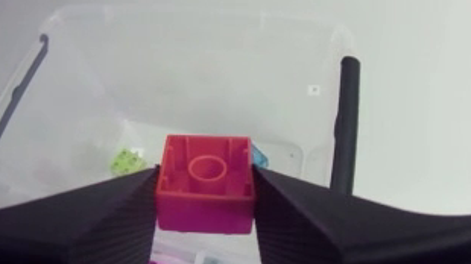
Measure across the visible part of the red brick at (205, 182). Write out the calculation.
Actual size ≈ 3.2 cm
Endpoints: (202, 233), (208, 136)
Apparent size = √((208 - 202)² + (233 - 136)²) = 97 px
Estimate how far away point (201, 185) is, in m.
0.103
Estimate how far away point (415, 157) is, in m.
0.338
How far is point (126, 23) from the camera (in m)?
0.302
